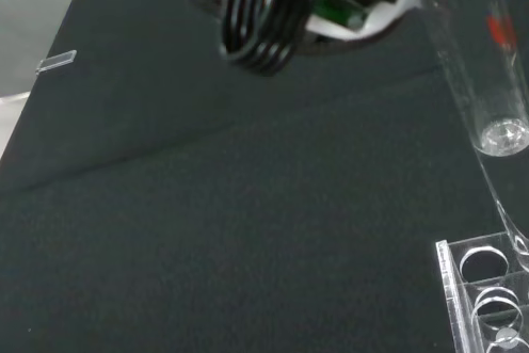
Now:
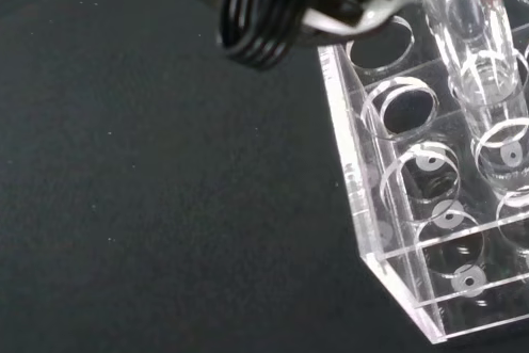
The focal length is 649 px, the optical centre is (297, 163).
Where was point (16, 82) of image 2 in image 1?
[166, 216]
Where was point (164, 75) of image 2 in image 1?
[290, 230]
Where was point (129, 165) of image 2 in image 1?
[260, 303]
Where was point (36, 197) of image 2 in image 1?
[183, 318]
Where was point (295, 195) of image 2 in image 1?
[397, 351]
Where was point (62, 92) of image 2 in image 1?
[205, 230]
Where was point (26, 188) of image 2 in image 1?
[174, 308]
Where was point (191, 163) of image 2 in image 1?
[311, 310]
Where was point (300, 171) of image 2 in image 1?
[401, 331]
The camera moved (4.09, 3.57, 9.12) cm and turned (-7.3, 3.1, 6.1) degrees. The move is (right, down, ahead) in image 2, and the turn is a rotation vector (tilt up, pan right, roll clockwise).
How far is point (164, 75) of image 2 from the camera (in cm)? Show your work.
Same point in image 1: (290, 230)
Lens distortion: small
Without the rotation = (290, 230) rotated by (7.3, -3.1, -6.1) degrees = (258, 149)
Disparity in x = 258 - 164 = 94 px
Pixels from centre = 258 - 297 = -39 px
Depth = (focal length · move right - pixels from centre · move ahead) / disparity = (649 · 4.09 - (-39) · 9.12) / 94 = (2654.41 - (-355.68)) / 94 = 3010.09 / 94 = 32.0 cm
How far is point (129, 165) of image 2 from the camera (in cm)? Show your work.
Same point in image 1: (260, 303)
Lens distortion: small
Without the rotation = (260, 303) rotated by (7.3, -3.1, -6.1) degrees = (236, 224)
Disparity in x = 236 - 129 = 107 px
Pixels from centre = 236 - 297 = -61 px
Depth = (focal length · move right - pixels from centre · move ahead) / disparity = (649 · 4.09 - (-61) · 9.12) / 107 = (2654.41 - (-556.32)) / 107 = 3210.73 / 107 = 30.0 cm
